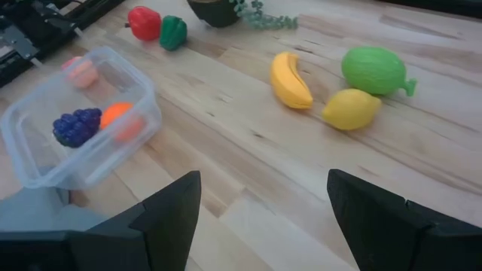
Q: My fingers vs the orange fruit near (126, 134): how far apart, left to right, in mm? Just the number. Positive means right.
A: -148
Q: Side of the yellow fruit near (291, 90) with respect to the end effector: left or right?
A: right
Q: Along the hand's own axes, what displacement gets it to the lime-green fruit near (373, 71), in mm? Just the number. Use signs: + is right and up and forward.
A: 131, 30, 175
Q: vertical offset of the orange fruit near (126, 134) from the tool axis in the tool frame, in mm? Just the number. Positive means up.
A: -42
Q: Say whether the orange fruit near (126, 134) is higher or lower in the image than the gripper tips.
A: higher
